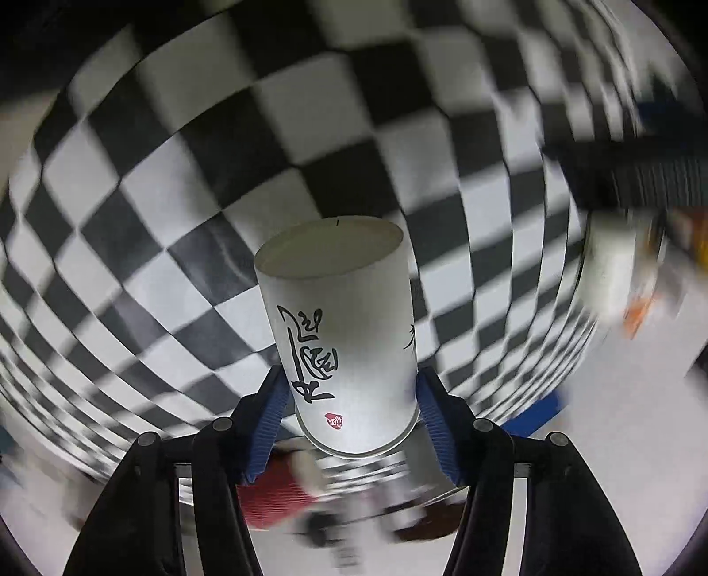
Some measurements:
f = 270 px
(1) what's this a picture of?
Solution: a gripper holding a white cup with black brush-style writing over a black and white checkered surface.
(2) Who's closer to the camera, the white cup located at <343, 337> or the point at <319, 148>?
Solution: It's the white cup located at <343, 337>.
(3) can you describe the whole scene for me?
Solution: a white cup with black writing and a small red mark sits between two gripper fingers with blue pads. behind it is a black and white checkered surface that looks curved through the wide lens. around the edges there are blurry objects, including something red and white near the bottom and something blue on the right.
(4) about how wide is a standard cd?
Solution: about 12 cm across
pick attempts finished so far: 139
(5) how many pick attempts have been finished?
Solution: 139 pick attempts have been finished.
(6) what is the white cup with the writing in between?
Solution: it's between the two blue-padded fingers of the gripper.
